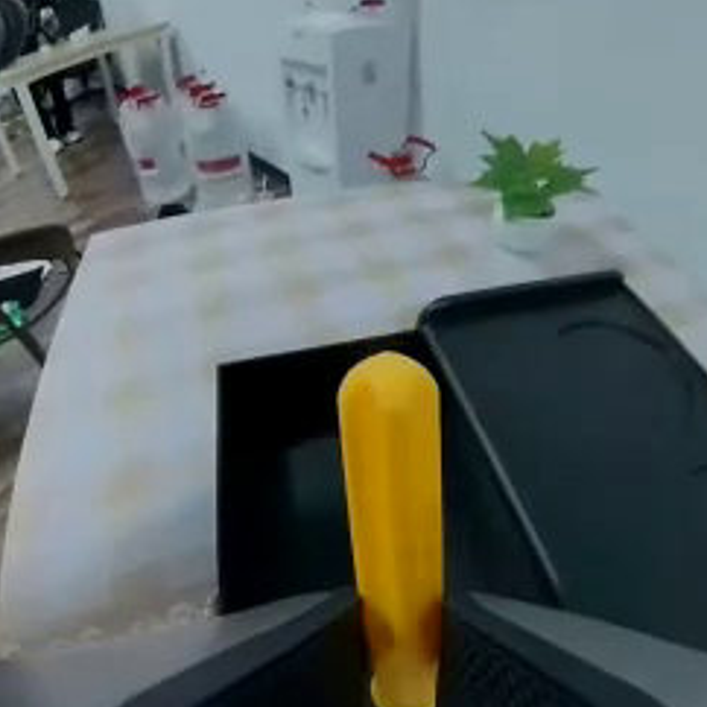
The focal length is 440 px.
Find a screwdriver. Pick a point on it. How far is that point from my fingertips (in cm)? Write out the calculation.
Where the fingertips would meet: pixel (388, 590), depth ≈ 10.7 cm
Screwdriver: pixel (392, 518), depth ≈ 9.7 cm
Ahead = object depth - fingertip depth = 9.7 - 10.7 = -1.0 cm
Right of the fingertips ≈ 0.2 cm
Down from the fingertips ≈ -2.3 cm
Total distance = √(ahead² + right² + down²) = √((-1.0)² + 0.2² + (-2.3)²) = 2.5 cm
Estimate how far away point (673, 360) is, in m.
0.227
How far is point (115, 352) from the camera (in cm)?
29.9
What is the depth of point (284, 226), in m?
0.420
